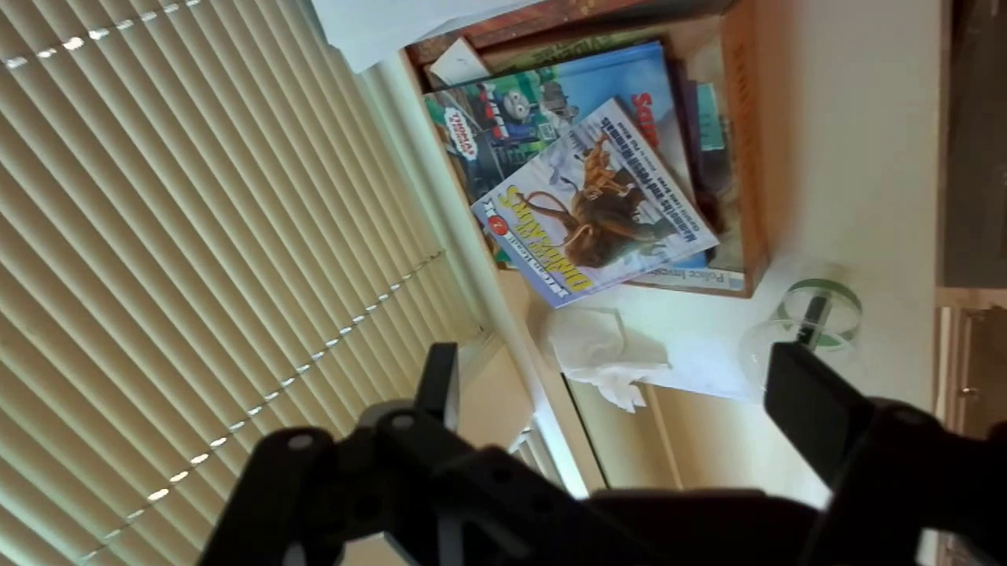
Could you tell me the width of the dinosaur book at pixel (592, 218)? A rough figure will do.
Close to 148 mm.
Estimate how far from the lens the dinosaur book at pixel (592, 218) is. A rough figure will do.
534 mm.
